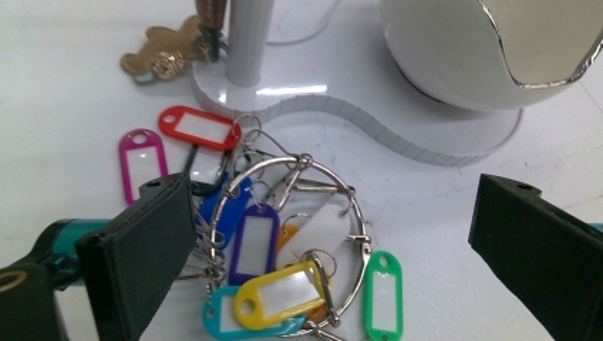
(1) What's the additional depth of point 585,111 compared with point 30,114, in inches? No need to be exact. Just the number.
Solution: 5
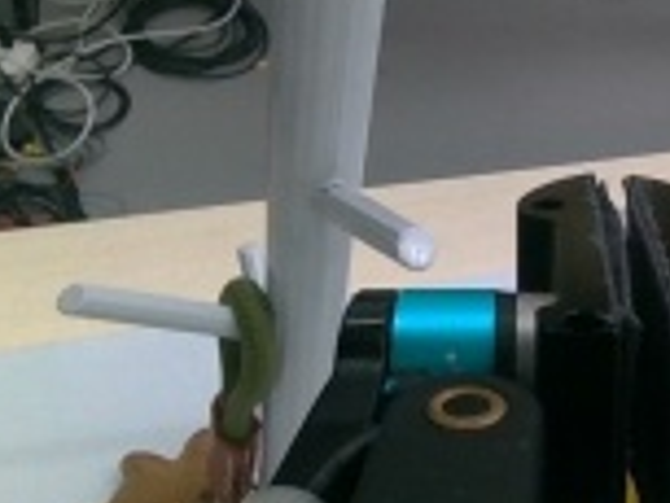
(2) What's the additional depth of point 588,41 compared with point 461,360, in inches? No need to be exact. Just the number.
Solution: 63
